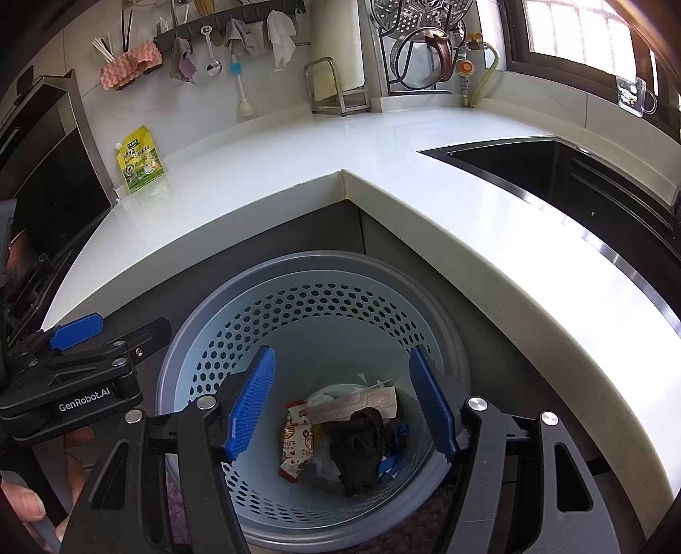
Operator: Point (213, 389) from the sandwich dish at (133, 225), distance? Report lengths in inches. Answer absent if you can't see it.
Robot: absent
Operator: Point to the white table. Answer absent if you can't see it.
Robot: (297, 141)
